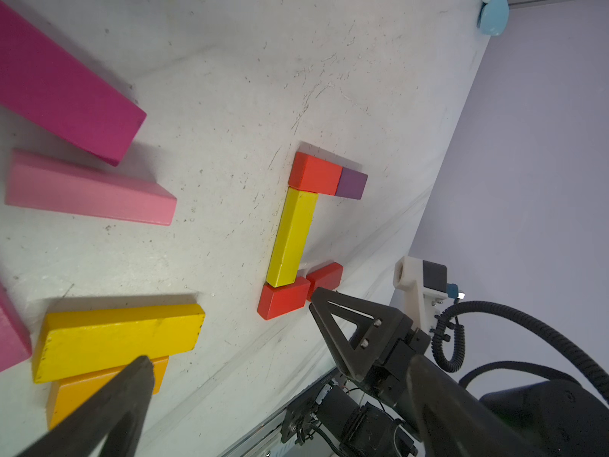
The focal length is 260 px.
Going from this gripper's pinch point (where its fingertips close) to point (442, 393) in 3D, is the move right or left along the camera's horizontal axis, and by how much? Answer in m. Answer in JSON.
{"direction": "right", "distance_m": 0.049}

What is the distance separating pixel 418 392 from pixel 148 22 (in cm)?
18.8

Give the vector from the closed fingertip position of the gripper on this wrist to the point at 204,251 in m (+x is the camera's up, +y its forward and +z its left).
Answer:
(0.034, 0.089, 0.066)

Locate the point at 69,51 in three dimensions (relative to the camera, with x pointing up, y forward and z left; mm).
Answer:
(70, 99, 99)

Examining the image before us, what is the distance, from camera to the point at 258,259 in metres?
0.234

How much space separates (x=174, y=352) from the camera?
177 mm

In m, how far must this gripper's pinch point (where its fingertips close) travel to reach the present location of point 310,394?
0.404

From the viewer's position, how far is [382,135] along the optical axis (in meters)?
0.335

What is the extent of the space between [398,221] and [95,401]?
49.2cm

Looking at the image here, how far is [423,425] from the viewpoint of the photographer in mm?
91

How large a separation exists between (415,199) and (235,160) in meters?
0.437

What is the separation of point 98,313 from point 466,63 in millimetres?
619

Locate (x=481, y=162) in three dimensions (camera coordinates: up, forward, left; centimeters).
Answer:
(13.4, 58.2, -37.6)

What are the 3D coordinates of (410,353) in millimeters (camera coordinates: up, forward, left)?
(-100, 229, -89)

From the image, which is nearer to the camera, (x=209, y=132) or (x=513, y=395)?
(x=209, y=132)

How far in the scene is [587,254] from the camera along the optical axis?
498mm

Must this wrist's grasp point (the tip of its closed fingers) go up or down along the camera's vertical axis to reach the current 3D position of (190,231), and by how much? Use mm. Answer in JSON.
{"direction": "up", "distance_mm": 48}

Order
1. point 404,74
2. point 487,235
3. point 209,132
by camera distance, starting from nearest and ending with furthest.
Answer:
point 209,132 < point 404,74 < point 487,235

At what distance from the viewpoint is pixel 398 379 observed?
221mm

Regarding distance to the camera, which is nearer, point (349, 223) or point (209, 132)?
point (209, 132)

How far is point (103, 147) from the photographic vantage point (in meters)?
0.107

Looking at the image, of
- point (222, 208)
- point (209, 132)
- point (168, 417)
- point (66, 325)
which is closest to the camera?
point (66, 325)

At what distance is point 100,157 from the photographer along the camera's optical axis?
110 mm

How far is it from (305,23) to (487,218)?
56.0 cm

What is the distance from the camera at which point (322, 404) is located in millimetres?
448

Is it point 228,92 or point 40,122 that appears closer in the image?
point 40,122

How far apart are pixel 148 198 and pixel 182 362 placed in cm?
14.9
